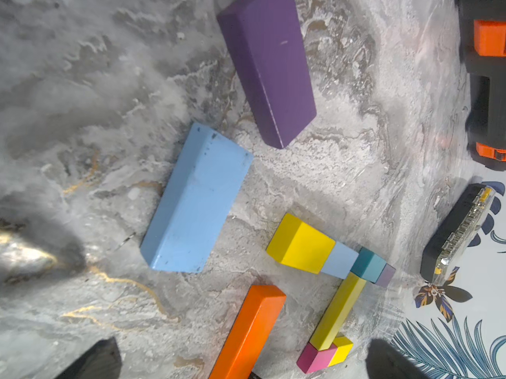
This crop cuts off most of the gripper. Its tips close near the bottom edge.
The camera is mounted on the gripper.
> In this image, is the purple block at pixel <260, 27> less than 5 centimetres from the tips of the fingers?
No
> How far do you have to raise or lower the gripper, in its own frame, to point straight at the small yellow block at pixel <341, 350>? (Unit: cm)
The gripper's vertical error to the small yellow block at pixel <341, 350>, expressed in its own frame, is 23.0 centimetres down.
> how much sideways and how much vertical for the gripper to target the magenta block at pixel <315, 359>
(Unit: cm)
Needs 8.1 centimetres right and 18.6 centimetres down to point at the magenta block at pixel <315, 359>.
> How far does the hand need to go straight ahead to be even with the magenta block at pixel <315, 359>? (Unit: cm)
12.8 centimetres ahead.
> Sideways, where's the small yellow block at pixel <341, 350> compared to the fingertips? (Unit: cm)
13.2 centimetres right.
